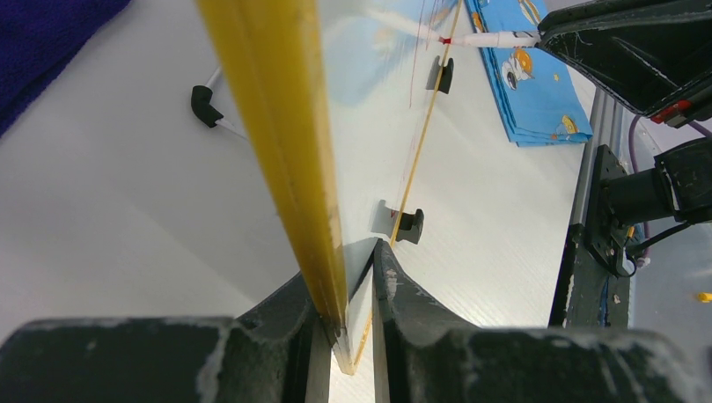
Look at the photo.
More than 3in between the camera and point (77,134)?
yes
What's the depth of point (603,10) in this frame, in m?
Its depth is about 0.217m.
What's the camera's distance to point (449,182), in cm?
About 33.9cm.
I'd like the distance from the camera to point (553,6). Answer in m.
Approximately 0.627m.
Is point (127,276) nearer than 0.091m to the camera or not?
no
